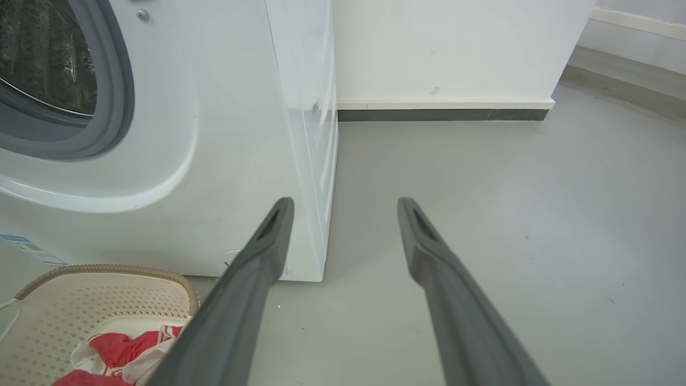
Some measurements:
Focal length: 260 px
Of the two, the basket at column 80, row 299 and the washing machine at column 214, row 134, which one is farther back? The basket
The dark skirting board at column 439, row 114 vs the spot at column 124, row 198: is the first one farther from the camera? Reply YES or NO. YES
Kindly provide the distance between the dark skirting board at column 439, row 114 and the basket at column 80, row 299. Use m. 0.985 metres
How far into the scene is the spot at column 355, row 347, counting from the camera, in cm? 43.9 centimetres
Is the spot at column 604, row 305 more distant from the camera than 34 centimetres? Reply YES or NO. YES
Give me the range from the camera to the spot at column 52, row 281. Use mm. 389 millimetres
